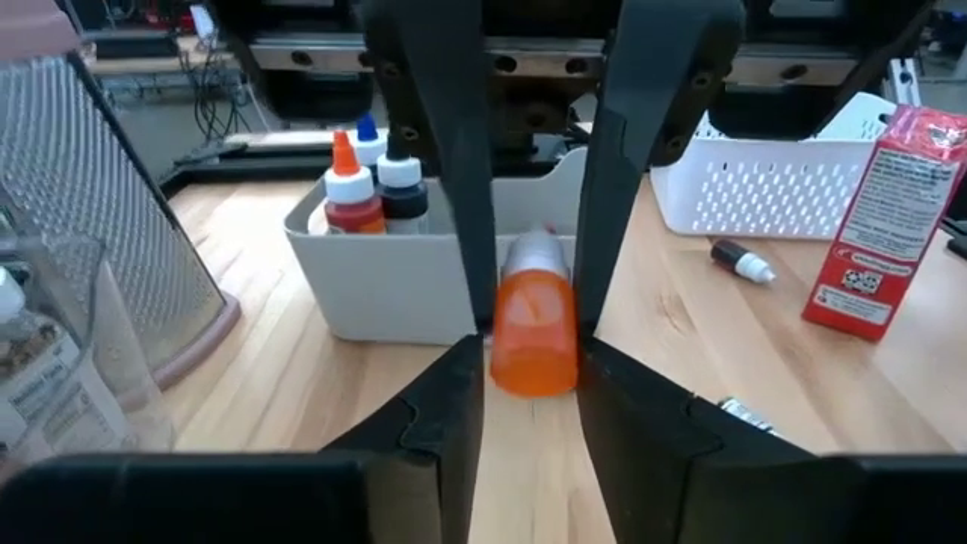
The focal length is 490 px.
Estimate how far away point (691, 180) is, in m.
0.371
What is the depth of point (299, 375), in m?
0.287
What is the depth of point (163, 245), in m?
0.283
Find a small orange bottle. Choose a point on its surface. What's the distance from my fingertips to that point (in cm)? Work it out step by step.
Where the fingertips would meet: pixel (532, 361), depth ≈ 11.0 cm
Small orange bottle: pixel (532, 321), depth ≈ 9.5 cm
Ahead = object depth - fingertip depth = 9.5 - 11.0 = -1.5 cm
Right of the fingertips ≈ -0.1 cm
Down from the fingertips ≈ -1.0 cm
Total distance = sqrt(ahead^2 + right^2 + down^2) = sqrt((-1.5)^2 + (-0.1)^2 + (-1.0)^2) = 1.8 cm
